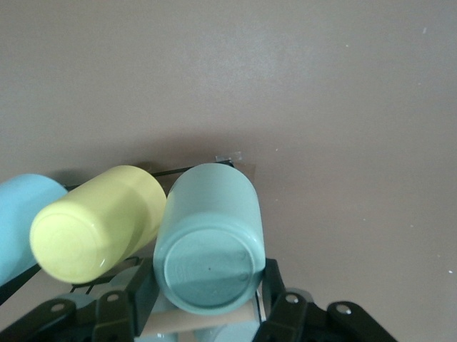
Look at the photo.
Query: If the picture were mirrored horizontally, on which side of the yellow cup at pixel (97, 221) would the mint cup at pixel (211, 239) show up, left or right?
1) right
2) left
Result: 2
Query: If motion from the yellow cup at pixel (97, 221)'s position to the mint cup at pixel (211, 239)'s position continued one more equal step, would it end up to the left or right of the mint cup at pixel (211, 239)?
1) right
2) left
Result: 1
